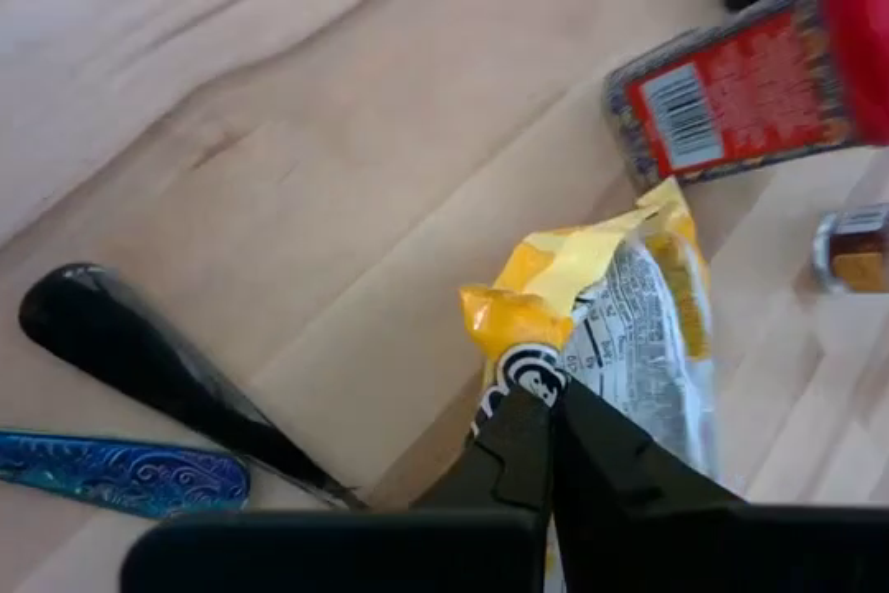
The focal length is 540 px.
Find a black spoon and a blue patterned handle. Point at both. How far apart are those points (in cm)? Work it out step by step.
Black spoon: at (142, 371), depth ≈ 11.5 cm
Blue patterned handle: at (102, 470), depth ≈ 11.1 cm
Gap across the image ≈ 2.1 cm
Depth gap = 11.5 - 11.1 = 0.4 cm
Straight-line distance = sqrt(gap across the image^2 + depth gap^2) = sqrt(2.1^2 + 0.4^2) = 2.1 cm
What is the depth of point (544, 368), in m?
0.101
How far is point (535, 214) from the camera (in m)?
0.170
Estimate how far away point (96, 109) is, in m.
0.112
